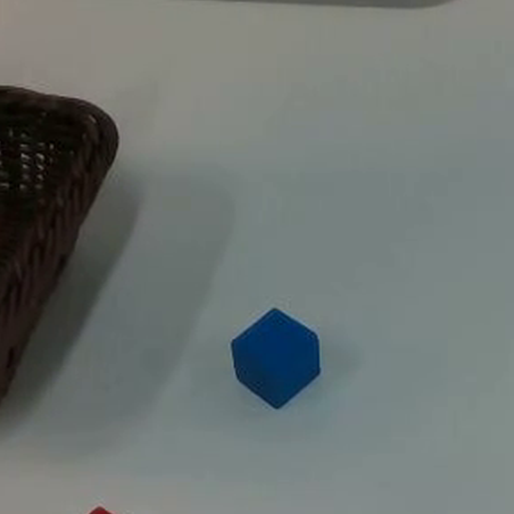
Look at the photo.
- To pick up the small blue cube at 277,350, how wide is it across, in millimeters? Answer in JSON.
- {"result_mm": 40}
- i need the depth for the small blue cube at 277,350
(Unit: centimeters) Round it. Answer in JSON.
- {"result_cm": 49}
